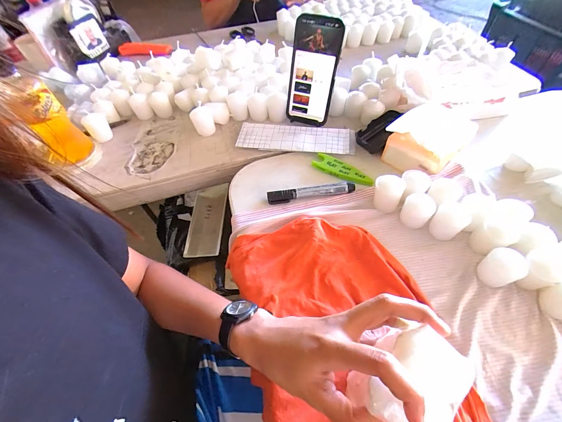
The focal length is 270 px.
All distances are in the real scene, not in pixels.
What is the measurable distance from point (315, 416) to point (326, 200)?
0.868 ft

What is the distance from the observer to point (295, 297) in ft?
1.066

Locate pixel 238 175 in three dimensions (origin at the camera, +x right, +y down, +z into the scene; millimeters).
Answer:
(-73, -60, 455)

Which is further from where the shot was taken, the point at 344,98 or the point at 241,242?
the point at 344,98

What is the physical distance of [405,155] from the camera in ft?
1.367

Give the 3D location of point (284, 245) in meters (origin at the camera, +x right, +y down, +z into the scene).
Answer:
(0.005, 0.047, 0.361)

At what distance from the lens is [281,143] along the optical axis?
0.476m

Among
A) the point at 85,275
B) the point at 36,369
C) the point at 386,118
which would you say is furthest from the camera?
the point at 386,118

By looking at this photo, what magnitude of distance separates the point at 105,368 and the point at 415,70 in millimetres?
658

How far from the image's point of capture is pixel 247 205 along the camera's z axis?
41.5 centimetres

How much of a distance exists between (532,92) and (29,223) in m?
0.859

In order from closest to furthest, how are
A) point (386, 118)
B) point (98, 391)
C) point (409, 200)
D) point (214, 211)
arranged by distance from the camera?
1. point (98, 391)
2. point (409, 200)
3. point (386, 118)
4. point (214, 211)

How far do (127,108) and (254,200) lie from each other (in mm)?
360

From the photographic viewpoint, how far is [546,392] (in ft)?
0.862

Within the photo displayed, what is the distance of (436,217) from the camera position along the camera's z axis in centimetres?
35.1

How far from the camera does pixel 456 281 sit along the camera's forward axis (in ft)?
1.087

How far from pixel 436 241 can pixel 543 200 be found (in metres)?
0.193

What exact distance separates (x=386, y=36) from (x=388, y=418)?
2.749 ft

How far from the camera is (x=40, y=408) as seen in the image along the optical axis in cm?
17.0

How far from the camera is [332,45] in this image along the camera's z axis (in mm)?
433

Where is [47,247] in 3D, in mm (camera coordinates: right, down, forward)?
(-187, 29, 215)

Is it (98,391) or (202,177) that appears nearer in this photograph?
(98,391)

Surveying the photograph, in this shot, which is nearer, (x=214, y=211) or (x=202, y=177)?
(x=202, y=177)
